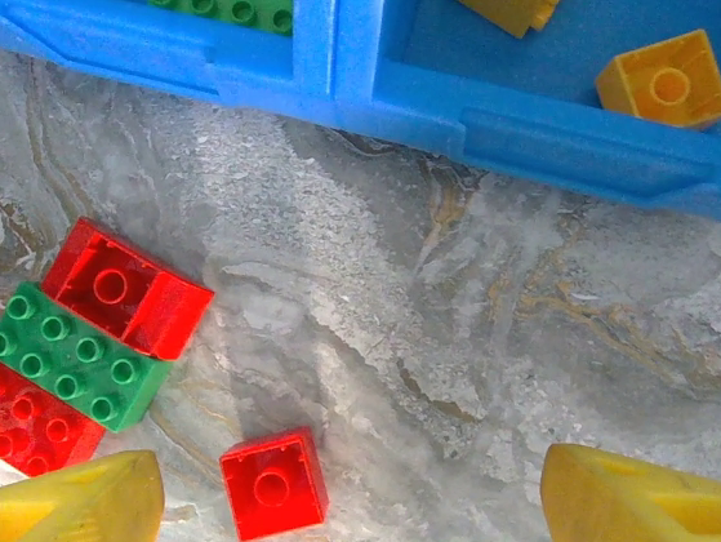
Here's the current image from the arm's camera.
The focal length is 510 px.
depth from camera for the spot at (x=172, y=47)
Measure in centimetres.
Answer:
15.9 cm
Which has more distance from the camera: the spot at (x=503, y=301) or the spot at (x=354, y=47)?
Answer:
the spot at (x=503, y=301)
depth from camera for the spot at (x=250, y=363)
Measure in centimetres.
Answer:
20.4 cm
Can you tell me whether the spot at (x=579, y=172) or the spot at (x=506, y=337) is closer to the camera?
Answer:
the spot at (x=579, y=172)
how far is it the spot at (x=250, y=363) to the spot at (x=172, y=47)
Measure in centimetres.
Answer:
11.9 cm
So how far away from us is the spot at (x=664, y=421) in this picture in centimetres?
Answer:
19.5 cm
